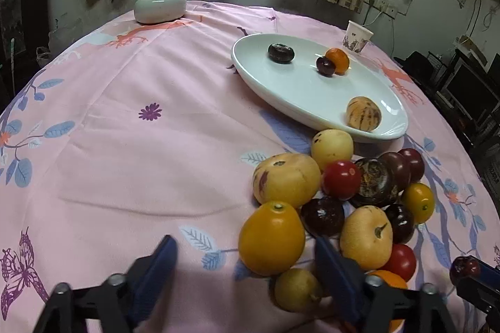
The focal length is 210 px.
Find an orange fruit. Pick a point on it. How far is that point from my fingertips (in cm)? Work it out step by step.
Where the fingertips would meet: pixel (244, 236), depth ≈ 13.1 cm
Orange fruit: pixel (272, 238), depth ≈ 10.2 cm
Forward = object depth - fingertip depth = 10.2 - 13.1 = -2.9 cm
Right of the fingertips ≈ 1.4 cm
Down from the fingertips ≈ -0.6 cm
Total distance = √(forward² + right² + down²) = √((-2.9)² + 1.4² + (-0.6)²) = 3.3 cm
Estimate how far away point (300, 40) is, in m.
0.307
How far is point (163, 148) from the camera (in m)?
0.165
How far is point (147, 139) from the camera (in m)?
0.169
